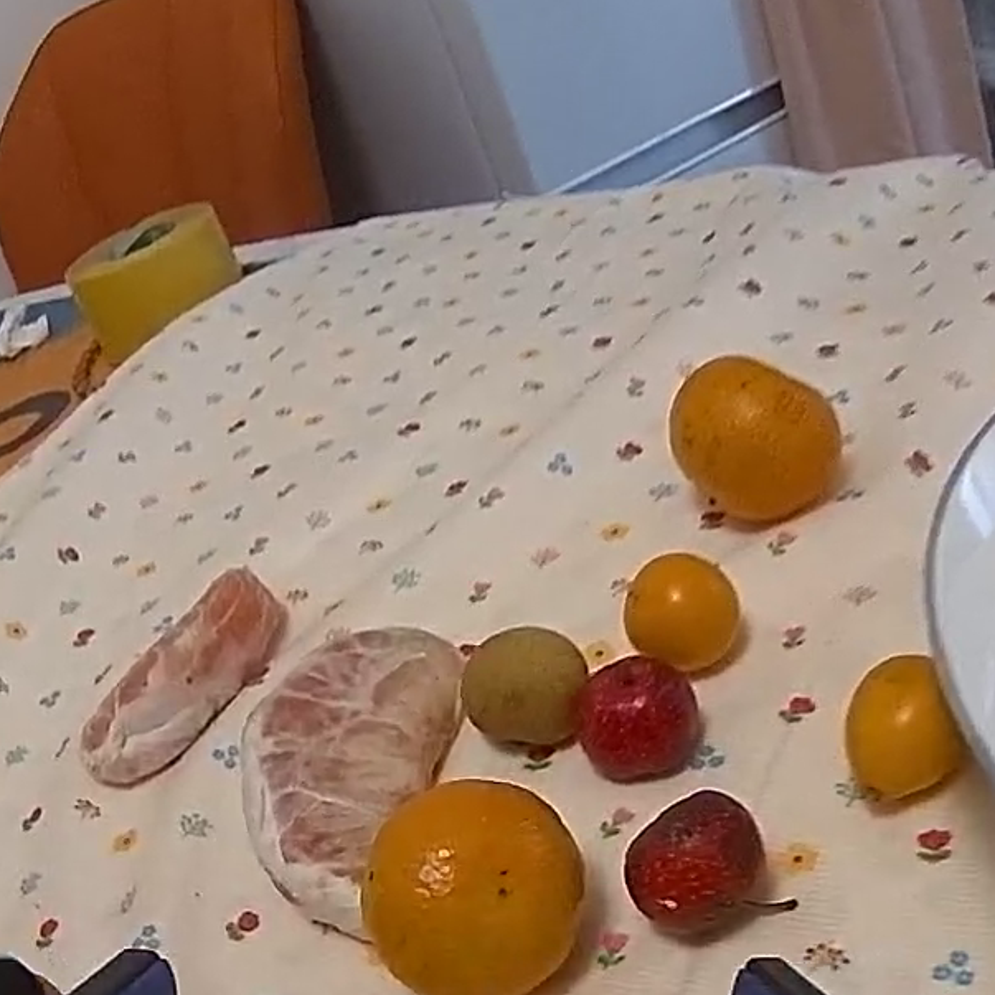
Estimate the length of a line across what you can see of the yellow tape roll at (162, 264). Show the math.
Actual span ~ 7.9 cm
Edge pixels: (85, 318), (223, 229)
Apparent span = sqrt((223 - 85)**2 + (318 - 229)**2) = 164 px
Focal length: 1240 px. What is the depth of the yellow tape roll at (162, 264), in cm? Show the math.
Depth = focal length * actual span / apparent span = 1240 * 7.9 / 164 = 59.7 cm
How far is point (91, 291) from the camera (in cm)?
55.6
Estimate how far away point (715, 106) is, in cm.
108.5
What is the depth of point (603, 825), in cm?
24.8
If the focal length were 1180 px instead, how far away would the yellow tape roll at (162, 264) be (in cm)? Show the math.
Depth = focal length * actual span / apparent span = 1180 * 7.9 / 164 = 56.8 cm
